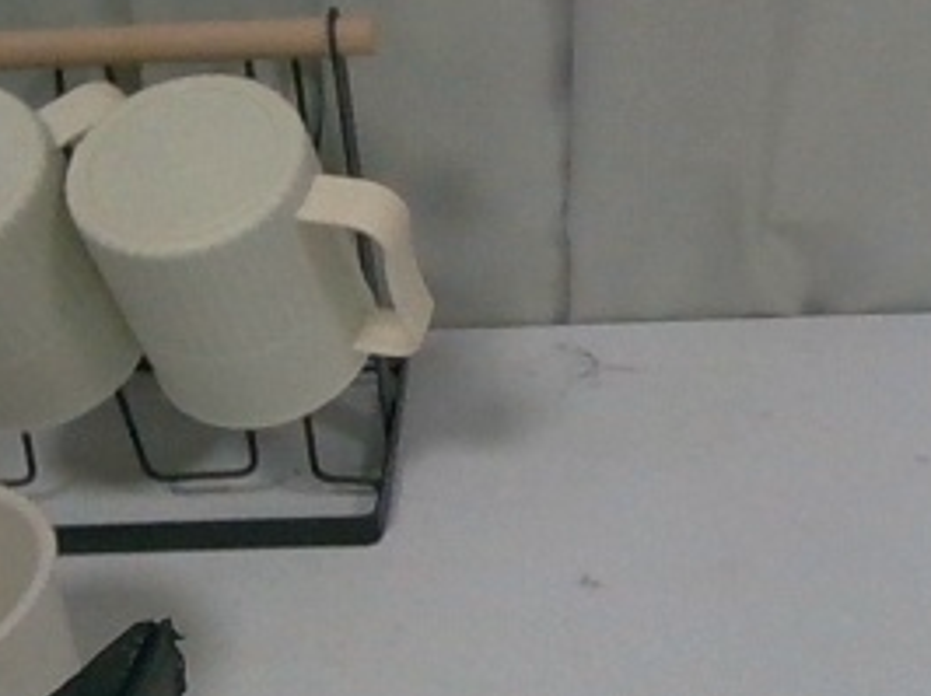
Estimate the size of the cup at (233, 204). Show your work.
Actual span ≈ 11.7 cm
Edge pixels: (169, 81), (334, 394)
Span in pixels = √((334 − 169)² + (394 − 81)²) = 354 px
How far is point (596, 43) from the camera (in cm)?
54.3
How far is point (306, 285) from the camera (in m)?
0.440
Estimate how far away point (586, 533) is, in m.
0.518
